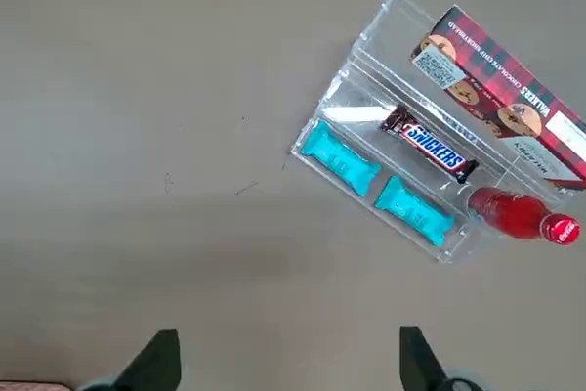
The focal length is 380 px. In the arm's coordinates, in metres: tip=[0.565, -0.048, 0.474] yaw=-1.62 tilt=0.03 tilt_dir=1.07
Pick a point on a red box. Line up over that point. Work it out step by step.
Red box: at (518, 97)
Going straight down, the gripper lands at: (316, 200)
Gap right in the picture ~ 0.203 m
Gap up in the picture ~ 0.128 m
Picture right, in the arm's axes = (cos(yaw), sin(yaw)) = (cos(-1.62), sin(-1.62)) = (-0.049, -0.999)
Picture up, in the arm's axes = (-sin(yaw), cos(yaw)) = (0.999, -0.049)
Move = gap right * picture right + gap up * picture up = 0.203 * (-0.049, -0.999) + 0.128 * (0.999, -0.049) = (0.118, -0.209) m
Goal = tip + move = (0.565, -0.048) + (0.118, -0.209) = (0.683, -0.257) m
Length of the move = sqrt(0.118**2 + (-0.209)**2) = 0.240 m
Lined up already (within 0.02 m)? 0.240 >= 0.02, so no
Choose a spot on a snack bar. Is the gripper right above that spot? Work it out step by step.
Snack bar: at (429, 152)
Going straight down, the gripper lands at: (316, 200)
Gap right in the picture ~ 0.155 m
Gap up in the picture ~ 0.077 m
Picture right, in the arm's axes = (cos(yaw), sin(yaw)) = (cos(-1.62), sin(-1.62)) = (-0.049, -0.999)
Picture up, in the arm's axes = (-sin(yaw), cos(yaw)) = (0.999, -0.049)
Move = gap right * picture right + gap up * picture up = 0.155 * (-0.049, -0.999) + 0.077 * (0.999, -0.049) = (0.069, -0.159) m
Goal = tip + move = (0.565, -0.048) + (0.069, -0.159) = (0.634, -0.207) m
Length of the move = sqrt(0.069**2 + (-0.159)**2) = 0.173 m
Lined up (within 0.02 m)? 0.173 >= 0.02, so no
